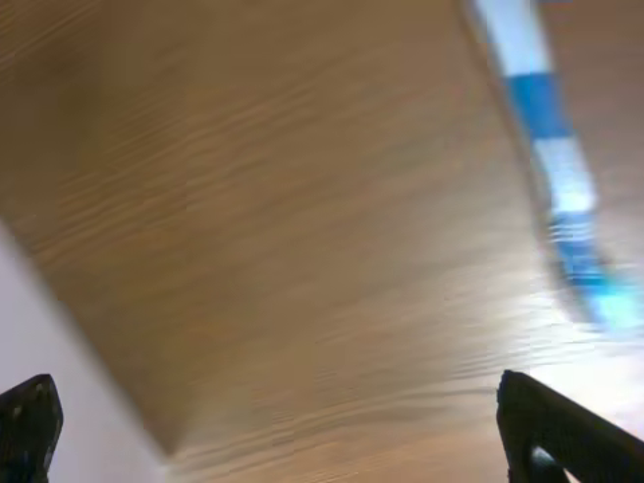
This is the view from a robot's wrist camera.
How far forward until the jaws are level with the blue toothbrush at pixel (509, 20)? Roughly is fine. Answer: 15 cm
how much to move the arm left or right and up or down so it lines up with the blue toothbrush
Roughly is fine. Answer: 11 cm to the right; 8 cm up
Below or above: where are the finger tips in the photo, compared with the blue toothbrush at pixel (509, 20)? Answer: below
